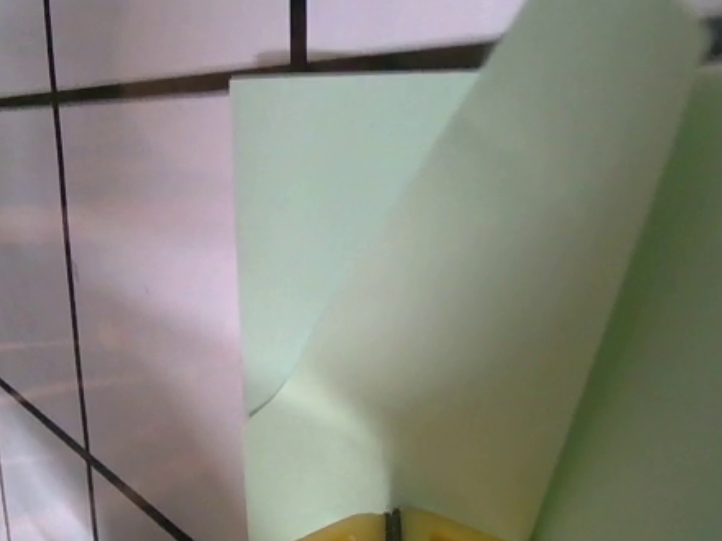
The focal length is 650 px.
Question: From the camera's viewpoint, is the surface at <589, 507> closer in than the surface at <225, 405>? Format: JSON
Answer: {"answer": true}

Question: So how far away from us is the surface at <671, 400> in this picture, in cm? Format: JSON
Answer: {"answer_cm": 6.3}

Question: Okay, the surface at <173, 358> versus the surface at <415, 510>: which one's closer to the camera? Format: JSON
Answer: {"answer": "surface at <415, 510>"}

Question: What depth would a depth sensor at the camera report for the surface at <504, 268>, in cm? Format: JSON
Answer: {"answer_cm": 7.3}

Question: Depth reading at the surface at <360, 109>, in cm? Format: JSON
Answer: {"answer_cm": 9.0}

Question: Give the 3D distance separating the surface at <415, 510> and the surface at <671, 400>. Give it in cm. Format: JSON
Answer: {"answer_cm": 4.1}

